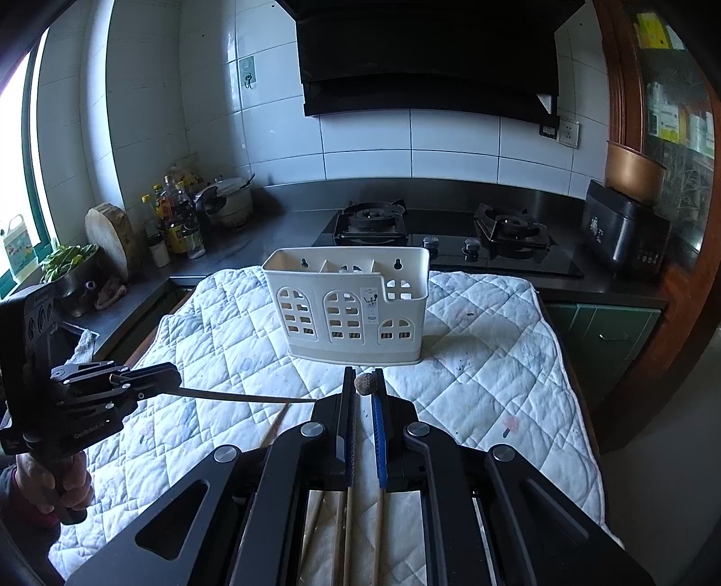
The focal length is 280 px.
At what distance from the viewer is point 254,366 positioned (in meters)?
0.380

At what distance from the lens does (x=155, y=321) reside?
2.172 ft

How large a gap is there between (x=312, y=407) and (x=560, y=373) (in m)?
0.347

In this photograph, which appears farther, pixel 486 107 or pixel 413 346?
pixel 486 107

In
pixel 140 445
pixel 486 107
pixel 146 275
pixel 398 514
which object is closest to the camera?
pixel 398 514

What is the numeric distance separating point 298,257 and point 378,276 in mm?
128

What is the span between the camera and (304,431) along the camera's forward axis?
7.6 centimetres

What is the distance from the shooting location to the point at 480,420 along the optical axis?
28.2 centimetres

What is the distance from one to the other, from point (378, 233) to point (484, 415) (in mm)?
585

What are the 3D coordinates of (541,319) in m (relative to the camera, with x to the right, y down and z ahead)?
(0.322, 0.021, 0.413)

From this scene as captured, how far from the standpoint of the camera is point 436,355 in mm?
375

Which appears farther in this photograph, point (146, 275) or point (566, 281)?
point (146, 275)

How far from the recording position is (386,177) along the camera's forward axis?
3.123 feet

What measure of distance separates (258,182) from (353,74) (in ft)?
1.956

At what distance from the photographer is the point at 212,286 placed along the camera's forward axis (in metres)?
0.584

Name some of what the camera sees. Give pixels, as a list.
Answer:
- wooden chopstick (363,384)

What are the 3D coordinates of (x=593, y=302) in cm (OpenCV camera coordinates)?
(59.0, -1.2, 51.3)

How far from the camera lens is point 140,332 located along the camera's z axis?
0.607 m
